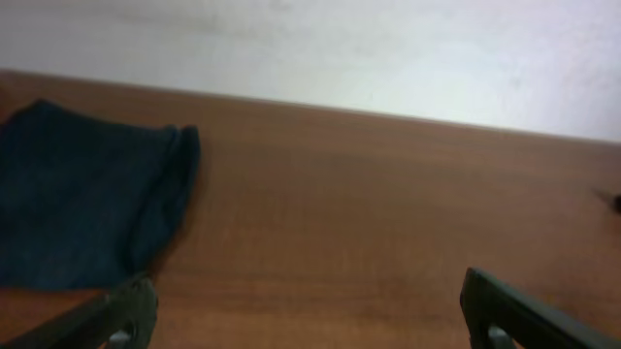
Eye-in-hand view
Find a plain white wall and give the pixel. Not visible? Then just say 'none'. (389, 48)
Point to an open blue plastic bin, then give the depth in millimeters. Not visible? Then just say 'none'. none
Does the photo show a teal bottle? No
